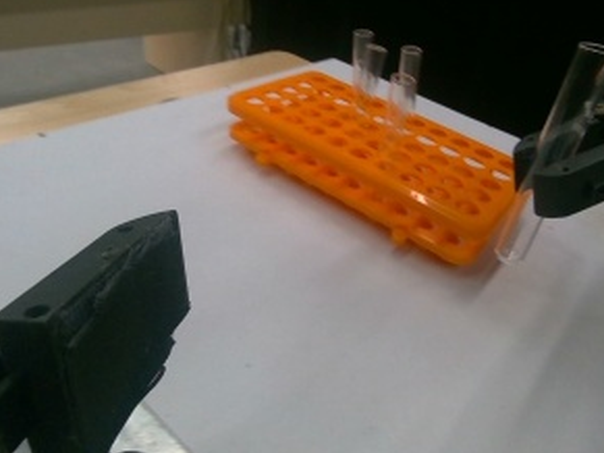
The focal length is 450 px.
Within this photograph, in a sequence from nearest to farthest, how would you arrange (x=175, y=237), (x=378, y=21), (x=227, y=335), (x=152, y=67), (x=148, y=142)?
1. (x=175, y=237)
2. (x=227, y=335)
3. (x=148, y=142)
4. (x=378, y=21)
5. (x=152, y=67)

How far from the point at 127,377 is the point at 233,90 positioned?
0.478 m

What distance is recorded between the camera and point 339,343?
262mm

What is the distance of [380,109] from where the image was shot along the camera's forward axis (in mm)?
411

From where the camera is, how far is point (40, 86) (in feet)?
6.246

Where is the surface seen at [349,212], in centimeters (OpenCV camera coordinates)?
(3.9, -1.1, 36.0)

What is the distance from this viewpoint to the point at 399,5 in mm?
1194

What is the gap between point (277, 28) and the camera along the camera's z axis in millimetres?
1442

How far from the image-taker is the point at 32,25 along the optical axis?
1.409 metres

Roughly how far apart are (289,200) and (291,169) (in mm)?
27

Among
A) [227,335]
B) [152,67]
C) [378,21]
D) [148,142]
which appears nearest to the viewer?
[227,335]

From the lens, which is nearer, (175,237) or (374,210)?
(175,237)

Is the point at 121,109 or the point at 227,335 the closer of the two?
the point at 227,335

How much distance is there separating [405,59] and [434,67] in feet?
3.055

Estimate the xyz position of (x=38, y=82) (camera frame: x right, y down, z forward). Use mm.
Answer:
(-1058, -585, 1936)

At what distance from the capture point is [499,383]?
0.816 feet

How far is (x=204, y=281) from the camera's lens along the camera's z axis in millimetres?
290

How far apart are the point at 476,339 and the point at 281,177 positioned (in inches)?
8.10

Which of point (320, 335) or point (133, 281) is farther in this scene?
point (320, 335)

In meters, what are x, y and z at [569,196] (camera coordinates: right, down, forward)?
(0.105, -0.012, 0.166)

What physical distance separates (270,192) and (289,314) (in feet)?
0.415

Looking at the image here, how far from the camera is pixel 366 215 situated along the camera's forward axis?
0.339 metres

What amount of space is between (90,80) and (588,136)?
2.170 m
